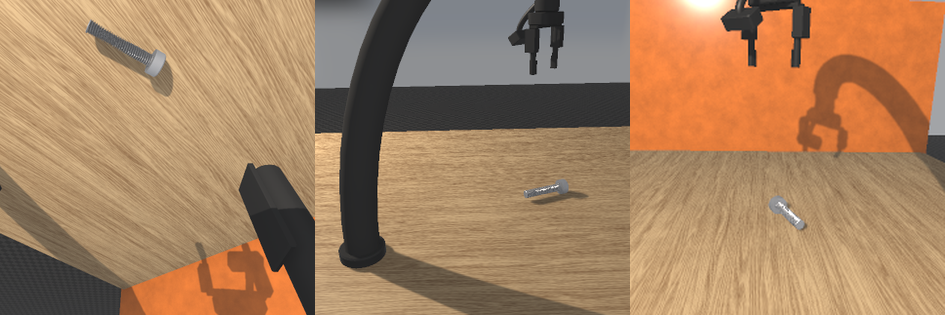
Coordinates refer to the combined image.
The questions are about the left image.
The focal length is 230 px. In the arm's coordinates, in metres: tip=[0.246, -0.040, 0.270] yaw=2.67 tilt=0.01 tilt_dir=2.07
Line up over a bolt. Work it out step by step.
Bolt: pixel (126, 47)
Going straight down, the gripper lands at: (137, 18)
Offset right in the picture ≈ -0.017 m
Offset up in the picture ≈ -0.033 m
Picture right, in the arm's axes = (cos(yaw), sin(yaw)) = (cos(2.67), sin(2.67)) = (-0.891, 0.454)
Picture up, in the arm's axes = (-sin(yaw), cos(yaw)) = (-0.454, -0.891)
Move = offset right * picture right + offset up * picture up = -0.017 * (-0.891, 0.454) + (-0.033) * (-0.454, -0.891) = (0.030, 0.022) m
Target = tip + move = (0.246, -0.040) + (0.030, 0.022) = (0.276, -0.018) m
Length of the move = sqrt(0.030^2 + 0.022^2) = 0.037 m
Lined up before moving (within 0.02 m)? 0.037 >= 0.02, so no
